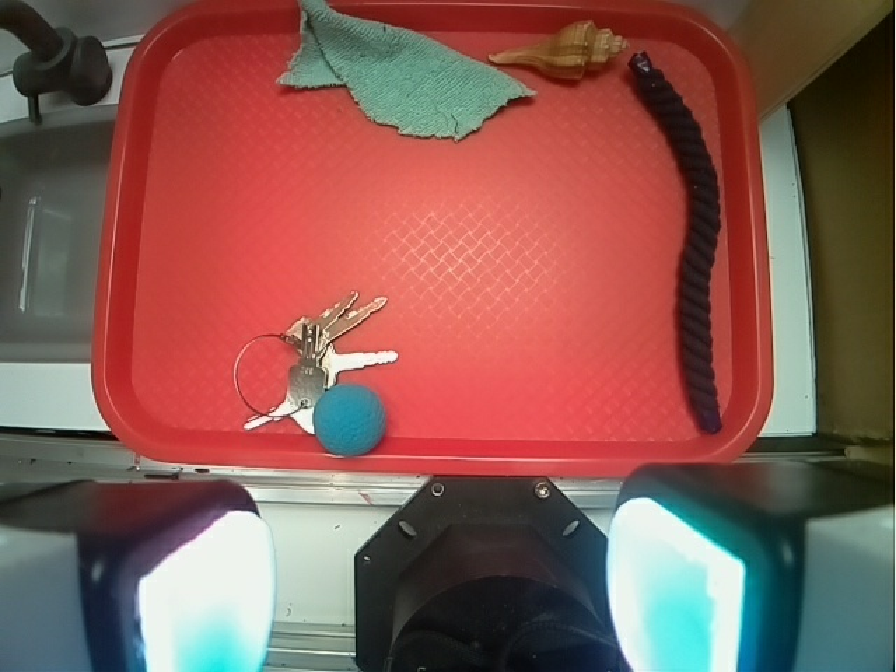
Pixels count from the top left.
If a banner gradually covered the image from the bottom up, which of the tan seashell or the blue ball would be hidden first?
The blue ball.
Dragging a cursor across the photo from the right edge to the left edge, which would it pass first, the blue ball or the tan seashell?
The tan seashell.
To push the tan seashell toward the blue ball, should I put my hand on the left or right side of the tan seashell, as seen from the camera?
Right.
